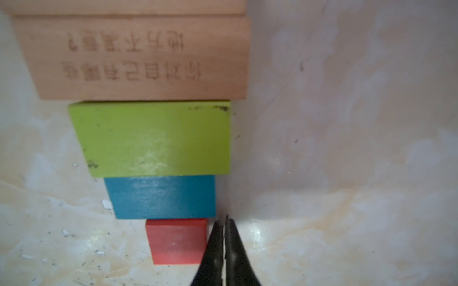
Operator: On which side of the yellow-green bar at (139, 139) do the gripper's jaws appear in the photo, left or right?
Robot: Right
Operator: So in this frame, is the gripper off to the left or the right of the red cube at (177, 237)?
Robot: Right
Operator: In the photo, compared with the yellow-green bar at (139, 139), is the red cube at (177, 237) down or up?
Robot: Down
